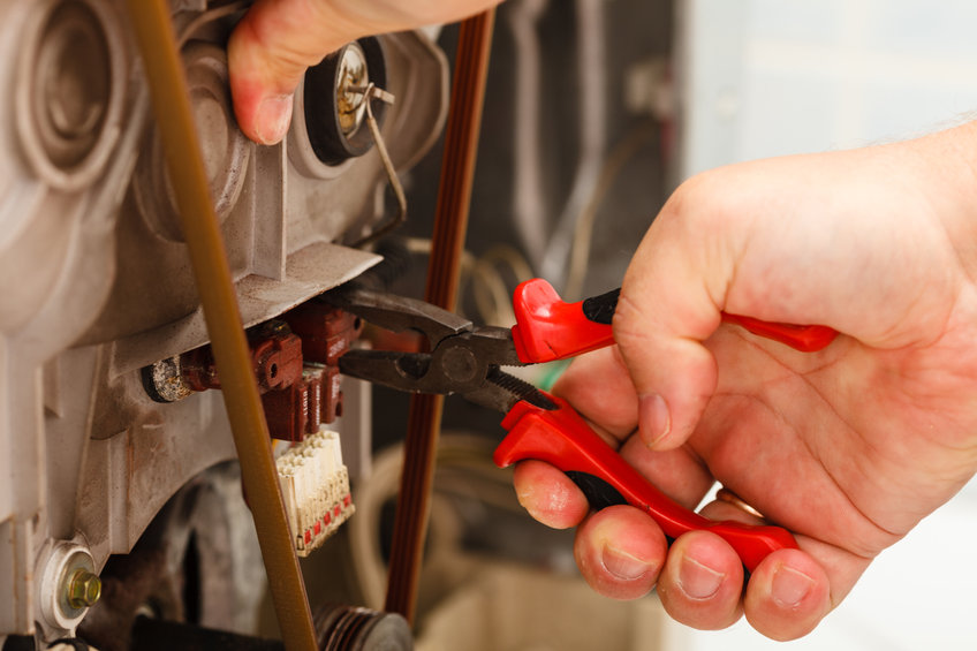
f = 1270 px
How far into the scene is the pliers at (537,407), counting from the camera? Reply in plain English. -> From the look of it, the pliers at (537,407) are 0.380 m from the camera.
How far into the scene is the white connector block at (315,489), counting from the camera? Reply in plain English. -> From the look of it, the white connector block at (315,489) is 0.364 m from the camera.
How far into the scene is the surface at (774,260), counting from the camera? Reply in plain English. -> From the look of it, the surface at (774,260) is 0.345 m from the camera.
How far into the scene is the surface at (225,152), counting from the camera? Reply in plain English. -> From the look of it, the surface at (225,152) is 0.326 m from the camera.
How far into the scene is the surface at (188,149), counting from the camera? Reply in plain English. -> From the look of it, the surface at (188,149) is 0.275 m from the camera.
